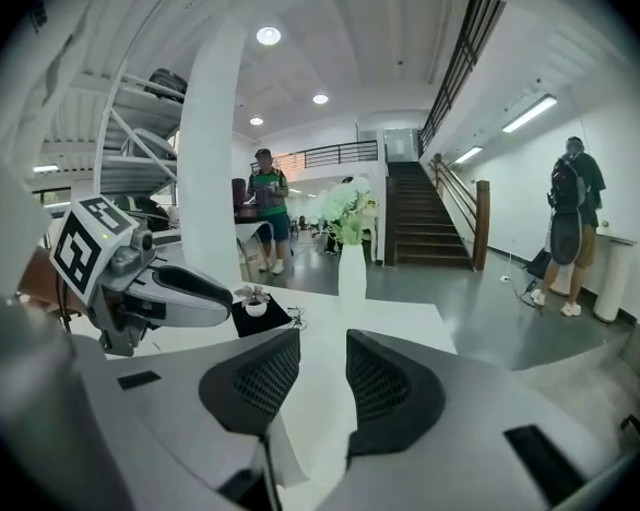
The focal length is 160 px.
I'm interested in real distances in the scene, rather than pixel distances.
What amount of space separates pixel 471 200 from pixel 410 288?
211.1 cm

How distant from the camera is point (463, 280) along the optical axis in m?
1.64

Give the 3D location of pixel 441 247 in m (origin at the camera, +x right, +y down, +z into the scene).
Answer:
(1.965, -0.121, 2.292)

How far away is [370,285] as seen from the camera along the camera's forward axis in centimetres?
182.4

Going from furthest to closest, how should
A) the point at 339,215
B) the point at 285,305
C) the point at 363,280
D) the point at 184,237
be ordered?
1. the point at 184,237
2. the point at 285,305
3. the point at 363,280
4. the point at 339,215

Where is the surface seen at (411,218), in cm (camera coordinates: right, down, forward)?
(179.0, -71.3, 293.5)

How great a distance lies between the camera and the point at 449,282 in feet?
5.43

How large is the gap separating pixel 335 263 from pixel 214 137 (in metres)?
2.35

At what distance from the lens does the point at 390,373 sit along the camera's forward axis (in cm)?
6.4

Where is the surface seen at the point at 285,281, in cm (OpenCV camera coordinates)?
(-45.5, 34.0, 214.4)

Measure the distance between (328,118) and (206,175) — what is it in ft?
21.26

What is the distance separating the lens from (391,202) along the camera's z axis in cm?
215.0

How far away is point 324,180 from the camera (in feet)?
19.18

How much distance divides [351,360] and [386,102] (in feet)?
21.95

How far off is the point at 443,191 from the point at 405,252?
2.32 metres

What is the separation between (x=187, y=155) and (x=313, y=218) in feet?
2.96

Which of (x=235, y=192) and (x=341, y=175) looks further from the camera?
(x=341, y=175)

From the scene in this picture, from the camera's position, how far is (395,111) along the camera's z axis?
163.32 inches

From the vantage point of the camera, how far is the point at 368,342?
0.279 feet

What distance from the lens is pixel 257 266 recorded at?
2.16 metres

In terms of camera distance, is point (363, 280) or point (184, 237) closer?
point (363, 280)

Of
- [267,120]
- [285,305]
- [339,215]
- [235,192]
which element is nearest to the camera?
[339,215]

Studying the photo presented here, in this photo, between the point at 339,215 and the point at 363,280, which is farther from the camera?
the point at 363,280
